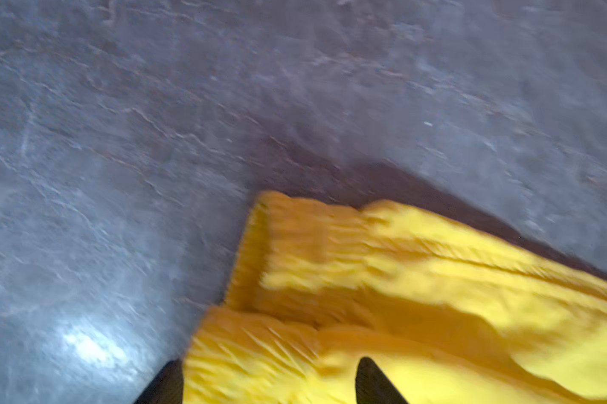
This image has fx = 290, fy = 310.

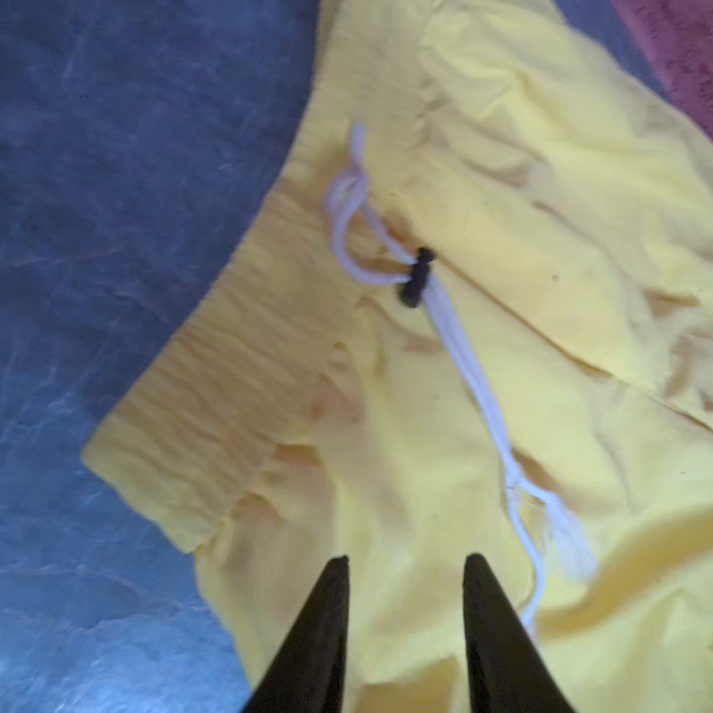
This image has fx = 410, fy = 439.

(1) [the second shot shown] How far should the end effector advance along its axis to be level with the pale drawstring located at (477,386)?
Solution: Something like 9.5 centimeters.
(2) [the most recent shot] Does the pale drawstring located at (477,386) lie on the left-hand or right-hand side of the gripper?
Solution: Easy: right.
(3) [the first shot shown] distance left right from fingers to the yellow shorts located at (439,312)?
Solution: 9.5 centimeters to the right to line up with the yellow shorts located at (439,312).
